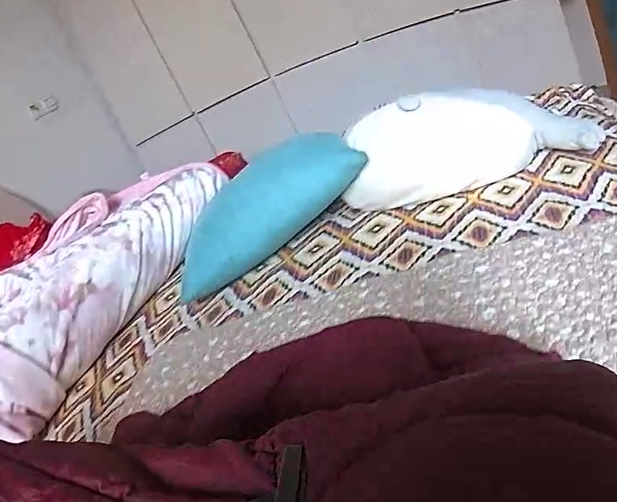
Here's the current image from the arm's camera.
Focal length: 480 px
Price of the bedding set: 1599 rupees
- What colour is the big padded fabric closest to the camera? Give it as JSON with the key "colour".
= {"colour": "dark red"}
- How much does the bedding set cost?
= 1599 rupees
- Depth reading at the white pillow seen at (442,149) (millimeters)? A rough figure will do.
= 842
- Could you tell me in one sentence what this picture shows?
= A tilted view of a room where a rolled floral bedding bundle, a teal cushion and a plump white and pale blue plush-like item rest on a diamond-patterned cover, with dark red padded fabric in the foreground.
- Estimate the distance that separates the point at (272,238) and the white pillow seen at (442,149). Answer in millimeters. A rough figure will do.
= 366
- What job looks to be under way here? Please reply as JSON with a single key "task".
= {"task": "tidying or arranging bedding"}
- which is deeper the blue pillow seen at (262,212) or the spot seen at (575,298)
= blue pillow
